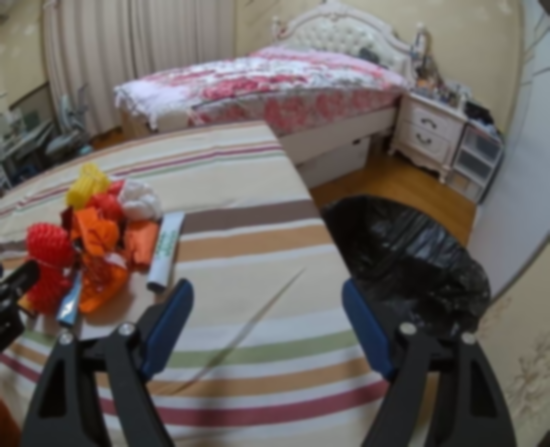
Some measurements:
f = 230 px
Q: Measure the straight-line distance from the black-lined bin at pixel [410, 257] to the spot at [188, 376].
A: 34.1 centimeters
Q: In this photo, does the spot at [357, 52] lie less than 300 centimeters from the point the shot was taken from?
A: Yes
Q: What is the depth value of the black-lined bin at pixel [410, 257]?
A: 32.1 centimeters
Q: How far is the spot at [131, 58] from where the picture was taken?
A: 175.4 centimeters
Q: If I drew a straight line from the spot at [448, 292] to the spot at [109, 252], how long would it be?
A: 39.7 centimeters
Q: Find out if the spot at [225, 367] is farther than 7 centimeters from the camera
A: Yes
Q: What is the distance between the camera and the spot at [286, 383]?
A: 11.3 centimeters
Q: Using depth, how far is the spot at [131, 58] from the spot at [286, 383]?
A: 303.5 centimeters
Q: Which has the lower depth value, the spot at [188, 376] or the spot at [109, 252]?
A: The spot at [188, 376]
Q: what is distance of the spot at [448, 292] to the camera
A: 25.2 centimeters
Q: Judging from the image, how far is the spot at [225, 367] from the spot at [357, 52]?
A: 241.7 centimeters
